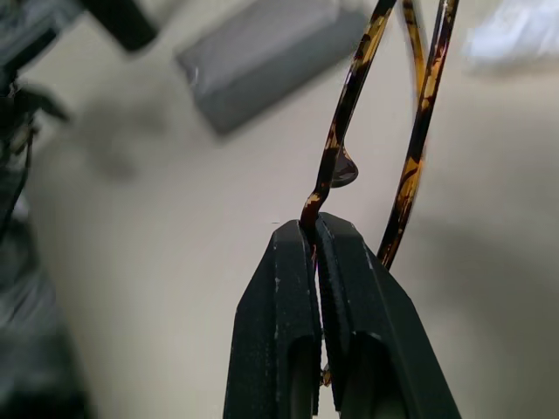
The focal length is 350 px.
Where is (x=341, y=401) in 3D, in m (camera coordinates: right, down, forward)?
(0.012, 0.037, 0.066)

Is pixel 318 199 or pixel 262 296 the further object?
pixel 318 199

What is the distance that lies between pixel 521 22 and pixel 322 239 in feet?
0.736

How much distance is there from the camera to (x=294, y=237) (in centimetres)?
8.1

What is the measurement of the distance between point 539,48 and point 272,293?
0.232m

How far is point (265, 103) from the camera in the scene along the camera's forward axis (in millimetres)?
295

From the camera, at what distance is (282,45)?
1.053ft

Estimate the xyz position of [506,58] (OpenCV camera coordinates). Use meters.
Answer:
(0.141, -0.094, 0.212)

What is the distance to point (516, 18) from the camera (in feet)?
0.699

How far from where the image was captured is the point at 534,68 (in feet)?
0.660

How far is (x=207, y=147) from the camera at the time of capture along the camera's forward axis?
299mm

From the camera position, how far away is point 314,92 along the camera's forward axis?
27.5cm

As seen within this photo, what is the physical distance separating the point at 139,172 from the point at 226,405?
0.996ft

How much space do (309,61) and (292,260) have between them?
26.3 centimetres

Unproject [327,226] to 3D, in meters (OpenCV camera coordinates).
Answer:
(0.012, 0.004, 0.085)

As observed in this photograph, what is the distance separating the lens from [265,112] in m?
0.290

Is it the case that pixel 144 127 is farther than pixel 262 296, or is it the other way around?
pixel 144 127

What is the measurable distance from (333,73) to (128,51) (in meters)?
0.323

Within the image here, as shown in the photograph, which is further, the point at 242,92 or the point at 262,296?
the point at 242,92

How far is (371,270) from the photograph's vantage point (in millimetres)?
70

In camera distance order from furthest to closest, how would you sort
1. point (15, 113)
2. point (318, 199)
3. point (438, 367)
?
1. point (15, 113)
2. point (318, 199)
3. point (438, 367)

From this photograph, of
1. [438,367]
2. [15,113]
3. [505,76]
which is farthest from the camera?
[15,113]

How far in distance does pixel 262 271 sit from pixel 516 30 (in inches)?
9.40
